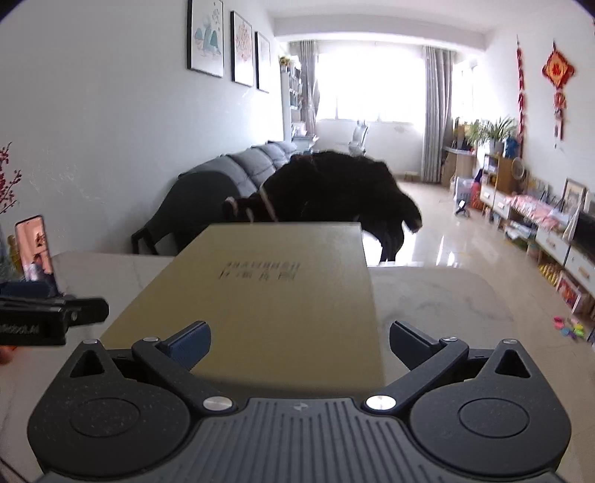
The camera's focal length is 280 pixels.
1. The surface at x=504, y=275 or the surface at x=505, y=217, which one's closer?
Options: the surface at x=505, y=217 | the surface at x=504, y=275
the surface at x=504, y=275
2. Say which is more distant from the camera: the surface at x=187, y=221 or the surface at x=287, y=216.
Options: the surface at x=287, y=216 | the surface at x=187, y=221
the surface at x=187, y=221
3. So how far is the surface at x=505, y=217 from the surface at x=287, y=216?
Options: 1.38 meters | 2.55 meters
2.55 meters
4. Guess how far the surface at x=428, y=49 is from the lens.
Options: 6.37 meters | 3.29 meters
3.29 meters
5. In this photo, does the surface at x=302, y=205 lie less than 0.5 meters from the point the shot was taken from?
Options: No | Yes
No
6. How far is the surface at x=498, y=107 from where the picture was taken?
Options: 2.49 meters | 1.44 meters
2.49 meters
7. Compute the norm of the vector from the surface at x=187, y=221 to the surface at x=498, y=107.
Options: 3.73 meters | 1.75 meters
3.73 meters
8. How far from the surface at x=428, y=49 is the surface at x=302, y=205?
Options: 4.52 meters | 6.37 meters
4.52 meters
